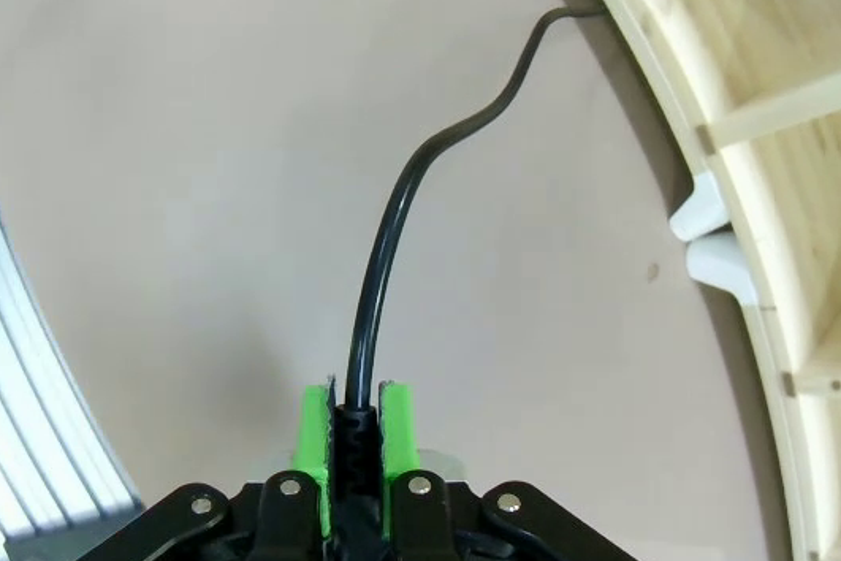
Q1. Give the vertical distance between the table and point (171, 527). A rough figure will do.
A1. around 203 millimeters

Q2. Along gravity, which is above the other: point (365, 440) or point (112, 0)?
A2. point (365, 440)

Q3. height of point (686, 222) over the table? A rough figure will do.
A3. around 15 millimeters

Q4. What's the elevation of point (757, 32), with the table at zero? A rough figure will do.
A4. around 73 millimeters

